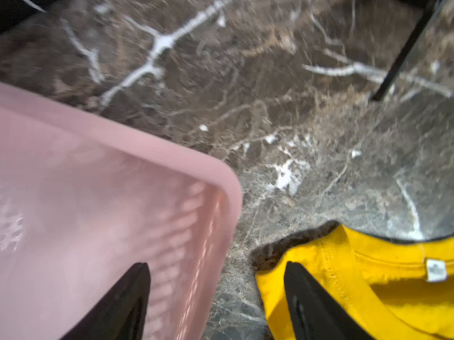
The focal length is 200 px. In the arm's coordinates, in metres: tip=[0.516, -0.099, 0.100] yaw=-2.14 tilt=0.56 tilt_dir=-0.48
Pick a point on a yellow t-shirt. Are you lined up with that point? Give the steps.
Yellow t-shirt: at (425, 299)
Going straight down, the gripper lands at: (221, 230)
Gap right in the picture ~ 0.159 m
Gap up in the picture ~ -0.046 m
Picture right, in the arm's axes = (cos(yaw), sin(yaw)) = (cos(-2.14), sin(-2.14)) = (-0.539, -0.842)
Picture up, in the arm's axes = (-sin(yaw), cos(yaw)) = (0.842, -0.539)
Move = gap right * picture right + gap up * picture up = 0.159 * (-0.539, -0.842) + (-0.046) * (0.842, -0.539) = (-0.124, -0.109) m
Goal = tip + move = (0.516, -0.099) + (-0.124, -0.109) = (0.392, -0.208) m
Distance to move = sqrt((-0.124)**2 + (-0.109)**2) = 0.165 m
Lined up (within 0.02 m)? 0.165 >= 0.02, so no
